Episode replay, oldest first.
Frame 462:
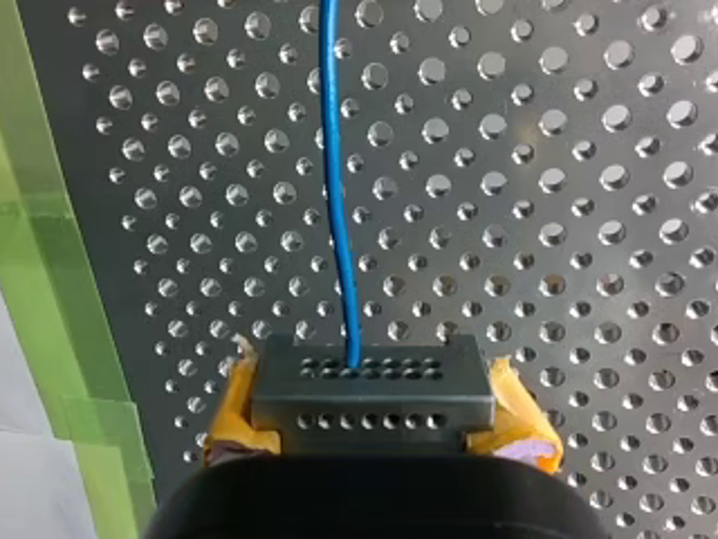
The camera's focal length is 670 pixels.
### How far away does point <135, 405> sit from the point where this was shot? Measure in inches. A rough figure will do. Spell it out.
thirteen inches

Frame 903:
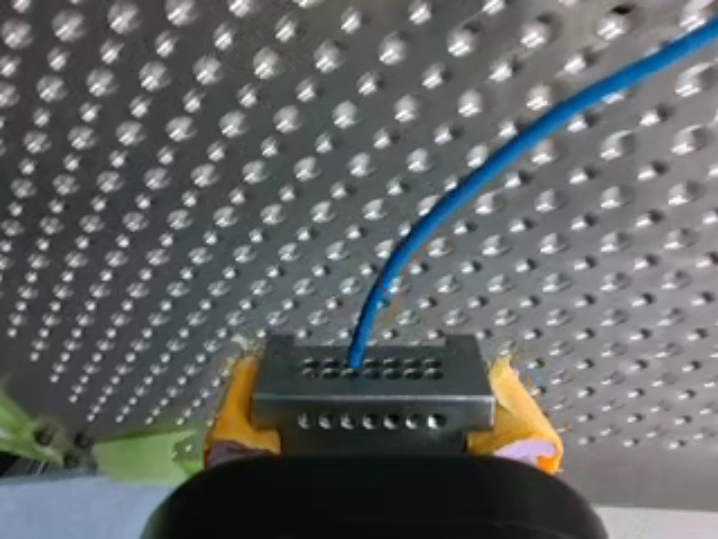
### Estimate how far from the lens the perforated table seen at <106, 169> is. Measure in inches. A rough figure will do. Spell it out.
ten inches

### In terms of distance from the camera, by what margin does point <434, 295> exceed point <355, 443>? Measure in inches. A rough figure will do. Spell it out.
six inches

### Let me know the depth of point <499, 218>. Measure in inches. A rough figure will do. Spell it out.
nine inches

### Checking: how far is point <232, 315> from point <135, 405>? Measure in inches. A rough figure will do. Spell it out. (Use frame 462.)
three inches

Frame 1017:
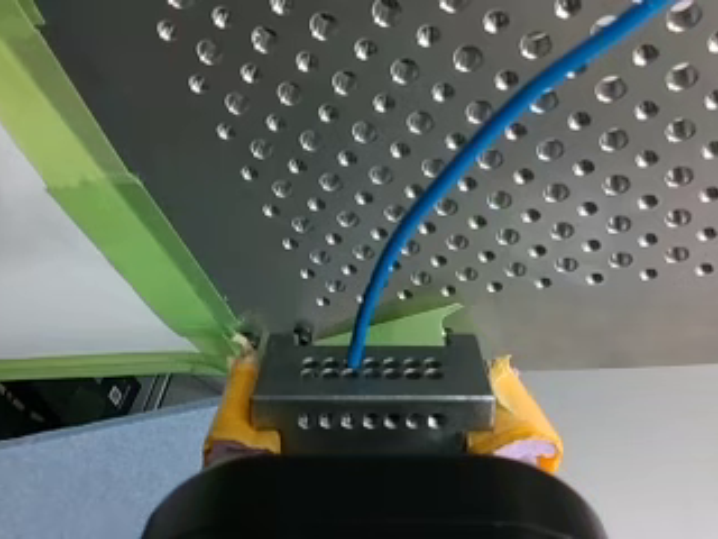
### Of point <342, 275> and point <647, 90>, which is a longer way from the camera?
point <342, 275>

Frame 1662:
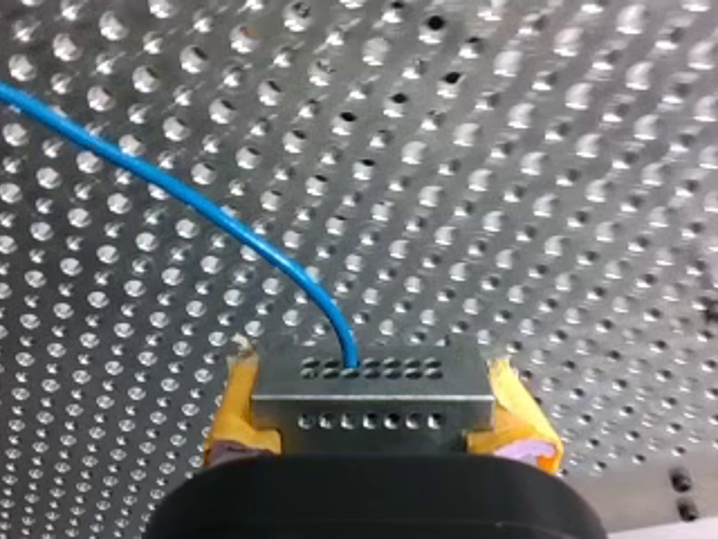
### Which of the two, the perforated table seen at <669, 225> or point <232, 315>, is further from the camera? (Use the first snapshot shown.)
point <232, 315>

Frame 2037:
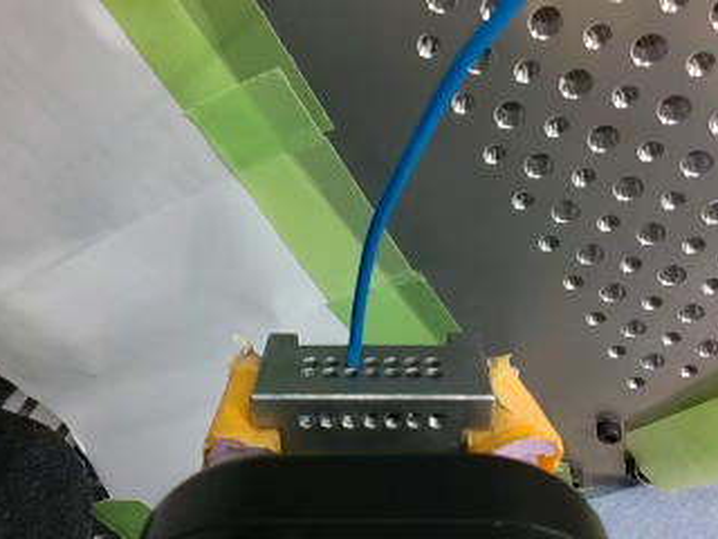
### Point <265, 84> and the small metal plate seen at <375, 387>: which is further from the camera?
point <265, 84>

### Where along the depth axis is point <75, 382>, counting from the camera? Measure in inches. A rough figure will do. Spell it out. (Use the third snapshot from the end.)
thirty-four inches

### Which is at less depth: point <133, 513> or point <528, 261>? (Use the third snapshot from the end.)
point <528, 261>

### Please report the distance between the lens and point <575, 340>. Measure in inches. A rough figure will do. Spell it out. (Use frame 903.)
eleven inches

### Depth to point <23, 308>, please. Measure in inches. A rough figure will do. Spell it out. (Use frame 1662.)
twelve inches

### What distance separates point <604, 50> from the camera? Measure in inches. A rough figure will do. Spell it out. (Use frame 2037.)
seven inches

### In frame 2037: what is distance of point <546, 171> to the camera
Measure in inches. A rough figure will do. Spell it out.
eight inches

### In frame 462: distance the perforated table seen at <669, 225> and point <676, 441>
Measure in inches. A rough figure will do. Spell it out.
four inches

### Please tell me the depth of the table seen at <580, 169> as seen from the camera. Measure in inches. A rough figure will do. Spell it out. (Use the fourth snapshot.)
ten inches

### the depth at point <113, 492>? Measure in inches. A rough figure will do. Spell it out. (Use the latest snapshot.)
eighteen inches

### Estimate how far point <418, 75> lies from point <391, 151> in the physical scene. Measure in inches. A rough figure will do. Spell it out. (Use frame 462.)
one inch

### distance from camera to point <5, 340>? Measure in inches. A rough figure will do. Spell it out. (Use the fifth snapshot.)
fifteen inches

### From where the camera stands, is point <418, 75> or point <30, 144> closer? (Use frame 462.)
point <418, 75>

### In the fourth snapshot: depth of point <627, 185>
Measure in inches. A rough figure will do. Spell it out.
ten inches

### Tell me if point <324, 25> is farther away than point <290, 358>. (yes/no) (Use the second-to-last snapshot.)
yes

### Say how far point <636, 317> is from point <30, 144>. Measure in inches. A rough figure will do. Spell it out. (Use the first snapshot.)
ten inches

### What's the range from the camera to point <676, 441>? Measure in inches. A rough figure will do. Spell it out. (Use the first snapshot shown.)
eleven inches

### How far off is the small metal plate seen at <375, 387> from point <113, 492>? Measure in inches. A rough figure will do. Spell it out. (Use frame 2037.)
sixteen inches

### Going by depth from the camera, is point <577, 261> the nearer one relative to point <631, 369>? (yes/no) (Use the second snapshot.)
yes

